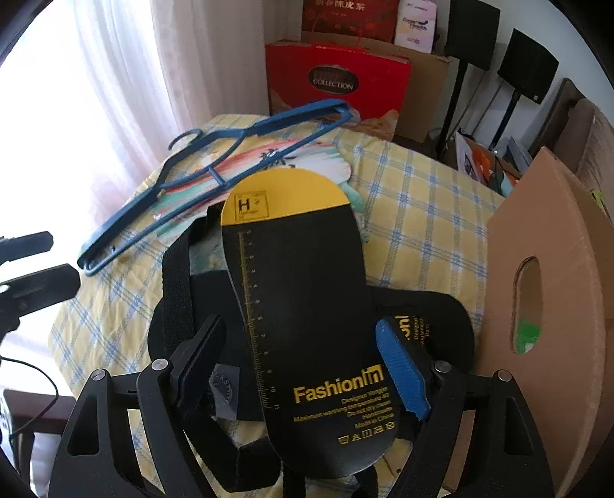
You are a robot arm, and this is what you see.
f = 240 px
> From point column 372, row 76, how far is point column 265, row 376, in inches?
21.4in
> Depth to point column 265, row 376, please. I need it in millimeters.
111mm
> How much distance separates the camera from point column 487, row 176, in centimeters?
46.0cm
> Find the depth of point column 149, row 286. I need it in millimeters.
163mm
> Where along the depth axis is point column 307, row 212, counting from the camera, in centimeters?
16.0cm
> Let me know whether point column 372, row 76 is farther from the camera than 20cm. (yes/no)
yes
